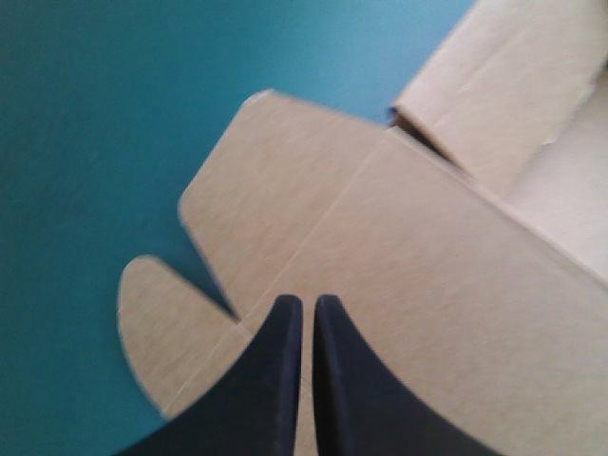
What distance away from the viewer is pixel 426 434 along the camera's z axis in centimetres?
6.4

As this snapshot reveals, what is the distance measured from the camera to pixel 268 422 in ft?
0.219

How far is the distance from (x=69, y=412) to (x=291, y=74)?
32.3 centimetres

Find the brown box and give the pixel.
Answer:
(427, 266)

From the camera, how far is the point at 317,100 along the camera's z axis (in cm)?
40.4

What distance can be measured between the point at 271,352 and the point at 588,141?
38.0 cm

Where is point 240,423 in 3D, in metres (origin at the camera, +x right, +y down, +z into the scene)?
(-0.009, 0.031, 0.066)

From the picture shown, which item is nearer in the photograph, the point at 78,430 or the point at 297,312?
the point at 297,312

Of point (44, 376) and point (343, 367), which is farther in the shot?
point (44, 376)

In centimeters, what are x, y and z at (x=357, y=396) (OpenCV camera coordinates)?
(0.9, 3.0, 7.5)

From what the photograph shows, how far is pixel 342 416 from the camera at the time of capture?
0.069 meters

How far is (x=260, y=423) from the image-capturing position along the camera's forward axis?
0.066 m

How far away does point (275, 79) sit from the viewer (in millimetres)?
411

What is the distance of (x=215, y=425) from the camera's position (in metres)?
0.066

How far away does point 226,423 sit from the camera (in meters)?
0.066

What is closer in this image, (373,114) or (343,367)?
(343,367)

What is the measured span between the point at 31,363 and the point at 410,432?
392mm
